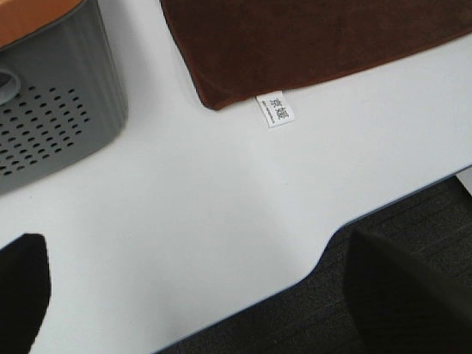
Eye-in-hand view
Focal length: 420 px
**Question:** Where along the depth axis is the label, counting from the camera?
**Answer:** about 39.6 cm

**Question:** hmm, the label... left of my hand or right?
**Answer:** right

